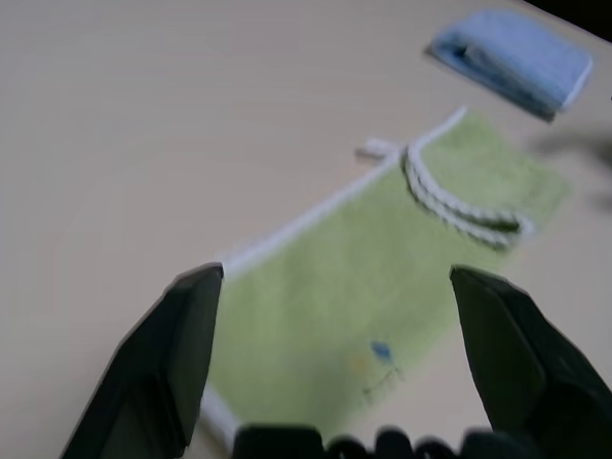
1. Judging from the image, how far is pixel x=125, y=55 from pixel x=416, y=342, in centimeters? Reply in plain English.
Pixel x=125, y=55 and pixel x=416, y=342 are 35.1 centimetres apart.
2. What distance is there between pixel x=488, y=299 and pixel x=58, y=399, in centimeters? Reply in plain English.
Measured in 3D, the distance from pixel x=488, y=299 to pixel x=58, y=399 is 20.1 centimetres.
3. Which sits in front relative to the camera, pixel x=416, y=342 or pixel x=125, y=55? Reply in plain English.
Between pixel x=416, y=342 and pixel x=125, y=55, the one that comes first in depth is pixel x=416, y=342.
